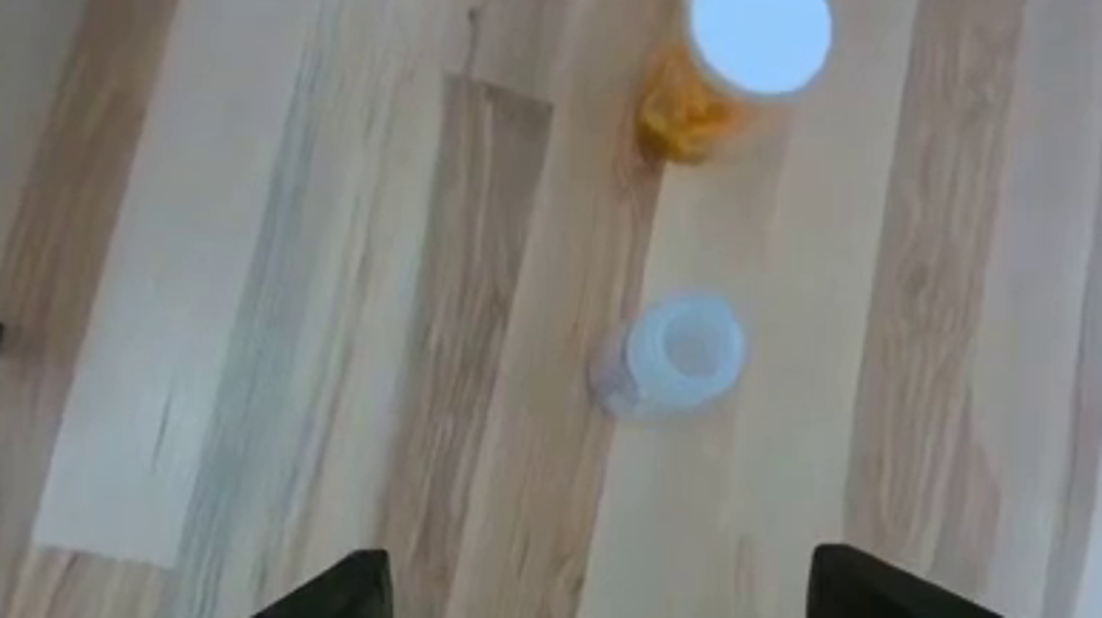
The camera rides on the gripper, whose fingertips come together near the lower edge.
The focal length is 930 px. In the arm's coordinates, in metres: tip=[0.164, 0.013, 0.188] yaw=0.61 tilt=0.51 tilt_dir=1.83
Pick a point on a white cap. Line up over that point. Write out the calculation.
White cap: pixel (764, 27)
Where the gripper would land: (433, 568)
Error right in the picture ≈ 0.090 m
Error up in the picture ≈ 0.158 m
Picture right, in the arm's axes = (cos(yaw), sin(yaw)) = (cos(0.61), sin(0.61)) = (0.820, 0.573)
Picture up, in the arm's axes = (-sin(yaw), cos(yaw)) = (-0.573, 0.820)
Move = error right × picture right + error up × picture up = 0.090 × (0.820, 0.573) + 0.158 × (-0.573, 0.820) = (-0.017, 0.181) m
Target = tip + move = (0.164, 0.013) + (-0.017, 0.181) = (0.147, 0.194) m
Distance to move = √((-0.017)² + 0.181²) = 0.182 m
Lined up already (within 0.02 m)? 0.182 ≥ 0.02, so no
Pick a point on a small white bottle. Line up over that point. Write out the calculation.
Small white bottle: pixel (667, 363)
Where the gripper would land: (433, 568)
Error right in the picture ≈ 0.060 m
Error up in the picture ≈ 0.058 m
Picture right, in the arm's axes = (cos(yaw), sin(yaw)) = (cos(0.61), sin(0.61)) = (0.820, 0.573)
Picture up, in the arm's axes = (-sin(yaw), cos(yaw)) = (-0.573, 0.820)
Move = error right × picture right + error up × picture up = 0.060 × (0.820, 0.573) + 0.058 × (-0.573, 0.820) = (0.016, 0.082) m
Target = tip + move = (0.164, 0.013) + (0.016, 0.082) = (0.180, 0.095) m
Distance to move = √(0.016² + 0.082²) = 0.084 m
Lined up already (within 0.02 m)? 0.084 ≥ 0.02, so no
